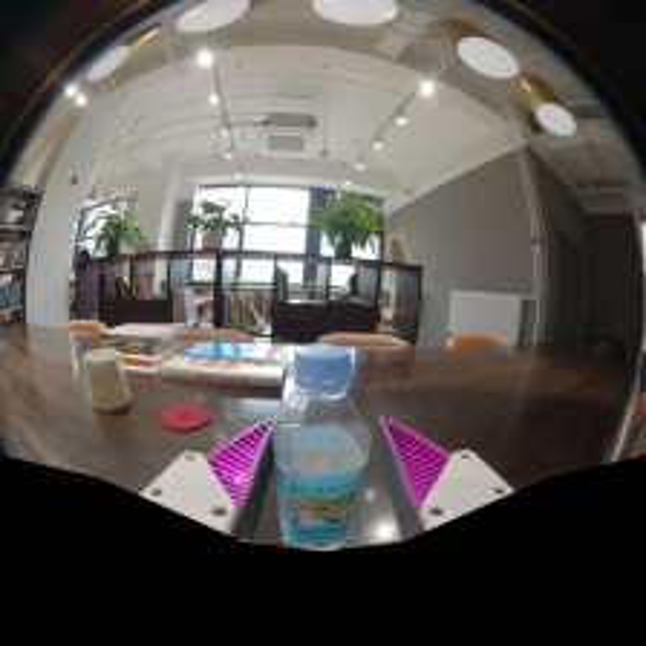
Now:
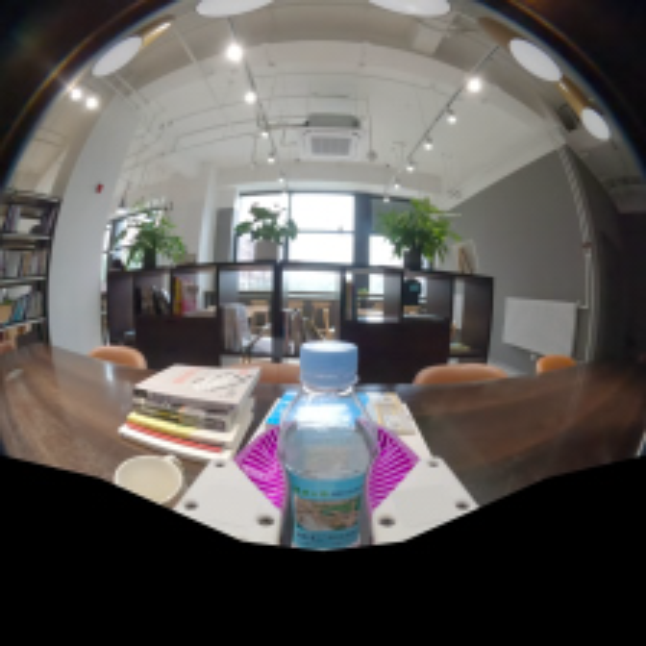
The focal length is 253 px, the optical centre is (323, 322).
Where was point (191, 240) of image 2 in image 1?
[151, 231]
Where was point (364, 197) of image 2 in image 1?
[319, 192]
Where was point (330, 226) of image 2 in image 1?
[283, 219]
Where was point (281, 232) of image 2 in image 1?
[226, 224]
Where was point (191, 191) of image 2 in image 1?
[155, 183]
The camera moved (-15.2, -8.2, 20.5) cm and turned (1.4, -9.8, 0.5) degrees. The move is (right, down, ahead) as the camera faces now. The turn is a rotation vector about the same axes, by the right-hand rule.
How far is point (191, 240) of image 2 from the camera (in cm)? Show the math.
In image 1: (151, 231)
Lens distortion: too large to triangulate
Estimated depth ≈ 507.5 cm
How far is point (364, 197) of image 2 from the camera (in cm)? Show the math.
In image 1: (319, 192)
Lens distortion: too large to triangulate
Estimated depth ≈ 564.2 cm
